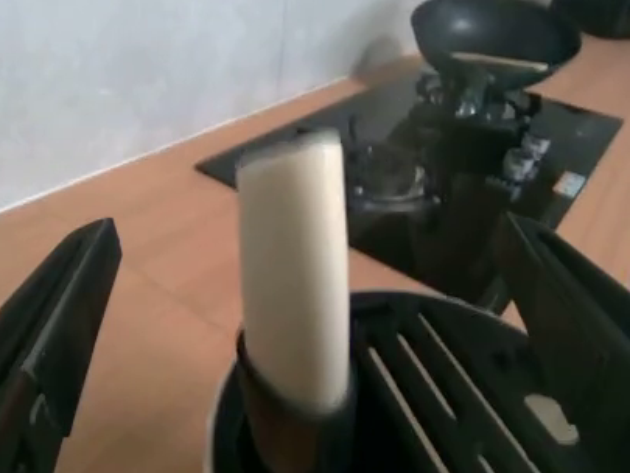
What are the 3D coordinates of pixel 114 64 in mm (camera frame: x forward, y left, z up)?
(557, 226, 194)

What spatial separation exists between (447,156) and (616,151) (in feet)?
0.971

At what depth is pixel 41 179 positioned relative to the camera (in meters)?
0.554

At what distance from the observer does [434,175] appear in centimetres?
65.8

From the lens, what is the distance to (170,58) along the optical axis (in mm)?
614

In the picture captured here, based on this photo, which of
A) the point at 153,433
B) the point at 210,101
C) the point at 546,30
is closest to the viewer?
the point at 153,433

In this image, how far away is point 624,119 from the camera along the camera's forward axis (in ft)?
3.026

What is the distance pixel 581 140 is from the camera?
2.681 feet

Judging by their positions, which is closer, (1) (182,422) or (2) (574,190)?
(1) (182,422)

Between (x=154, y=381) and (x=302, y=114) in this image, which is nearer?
(x=154, y=381)

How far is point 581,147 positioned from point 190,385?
2.267 feet

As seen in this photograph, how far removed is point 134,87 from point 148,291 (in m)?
0.275

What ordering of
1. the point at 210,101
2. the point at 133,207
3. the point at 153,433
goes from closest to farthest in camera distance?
the point at 153,433 → the point at 133,207 → the point at 210,101

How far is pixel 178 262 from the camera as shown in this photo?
49.0 centimetres

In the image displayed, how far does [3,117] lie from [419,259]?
0.446 m

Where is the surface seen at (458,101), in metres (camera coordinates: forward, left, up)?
(0.756, -0.205, 0.194)

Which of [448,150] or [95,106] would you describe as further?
[448,150]

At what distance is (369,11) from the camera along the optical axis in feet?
2.960

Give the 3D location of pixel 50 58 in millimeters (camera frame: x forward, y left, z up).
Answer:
(499, 271, 183)

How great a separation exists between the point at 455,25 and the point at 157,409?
862 mm

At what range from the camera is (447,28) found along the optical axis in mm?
944

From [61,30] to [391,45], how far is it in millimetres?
680

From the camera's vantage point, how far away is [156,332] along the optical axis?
0.420m
